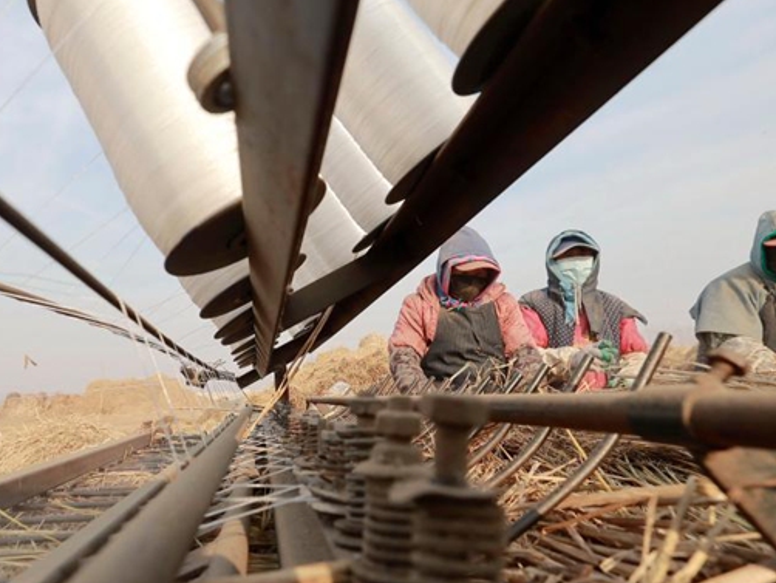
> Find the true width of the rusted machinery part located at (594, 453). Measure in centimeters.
Roughly 1.9 cm.
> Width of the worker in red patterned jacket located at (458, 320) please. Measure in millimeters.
Roughly 498 mm.
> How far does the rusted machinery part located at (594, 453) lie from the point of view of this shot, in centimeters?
Roughly 97.0 cm.
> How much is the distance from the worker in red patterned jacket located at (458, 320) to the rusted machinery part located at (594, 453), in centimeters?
Roughly 171.2 cm.
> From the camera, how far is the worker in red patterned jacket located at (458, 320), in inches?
Roughly 105.1 in.
